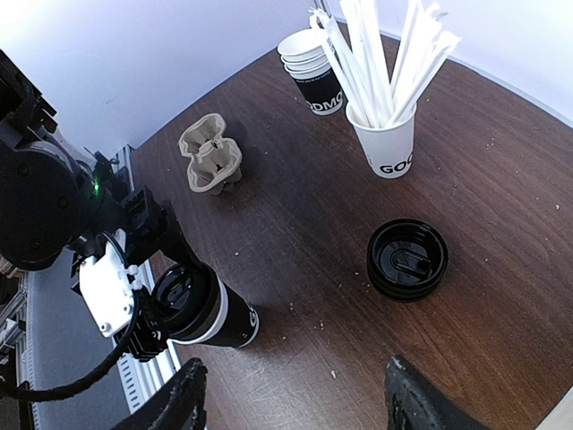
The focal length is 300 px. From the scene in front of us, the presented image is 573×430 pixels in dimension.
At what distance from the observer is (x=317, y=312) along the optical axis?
356 millimetres

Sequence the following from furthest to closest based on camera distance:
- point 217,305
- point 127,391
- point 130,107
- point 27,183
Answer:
point 130,107
point 127,391
point 217,305
point 27,183

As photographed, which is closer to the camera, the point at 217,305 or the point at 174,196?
the point at 217,305

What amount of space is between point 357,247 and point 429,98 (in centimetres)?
30.7

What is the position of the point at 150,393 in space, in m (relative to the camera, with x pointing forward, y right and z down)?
(0.364, -0.208, 0.269)

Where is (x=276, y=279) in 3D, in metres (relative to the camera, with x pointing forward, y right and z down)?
(0.401, -0.020, 0.089)

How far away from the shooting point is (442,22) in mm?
487

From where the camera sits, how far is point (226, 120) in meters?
0.649

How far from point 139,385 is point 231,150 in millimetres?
421

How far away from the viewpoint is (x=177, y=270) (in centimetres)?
29.9

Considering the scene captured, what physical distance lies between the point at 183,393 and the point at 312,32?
52.5 centimetres

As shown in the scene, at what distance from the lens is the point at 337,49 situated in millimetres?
325

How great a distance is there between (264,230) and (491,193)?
32.9 cm

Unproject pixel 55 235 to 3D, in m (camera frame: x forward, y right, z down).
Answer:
(0.125, -0.123, 0.012)

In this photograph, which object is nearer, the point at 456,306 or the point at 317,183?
the point at 456,306

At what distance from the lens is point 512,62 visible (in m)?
0.402

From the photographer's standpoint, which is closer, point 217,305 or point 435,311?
point 217,305

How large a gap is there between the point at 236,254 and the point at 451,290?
0.299m

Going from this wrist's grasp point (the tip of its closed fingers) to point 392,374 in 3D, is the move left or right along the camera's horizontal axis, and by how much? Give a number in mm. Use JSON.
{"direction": "right", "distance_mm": 32}

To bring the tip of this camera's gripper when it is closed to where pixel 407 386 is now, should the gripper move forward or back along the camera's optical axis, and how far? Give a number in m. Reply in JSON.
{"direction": "back", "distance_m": 0.020}

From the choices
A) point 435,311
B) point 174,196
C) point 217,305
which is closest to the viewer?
point 217,305

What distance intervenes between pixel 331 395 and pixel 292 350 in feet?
0.240

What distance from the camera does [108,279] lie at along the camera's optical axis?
0.185m

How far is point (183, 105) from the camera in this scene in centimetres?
81.6

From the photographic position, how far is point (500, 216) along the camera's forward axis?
326 millimetres

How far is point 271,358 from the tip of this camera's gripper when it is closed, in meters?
0.281

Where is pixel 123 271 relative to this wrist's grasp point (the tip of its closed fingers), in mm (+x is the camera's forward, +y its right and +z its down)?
(95, -118, -13)
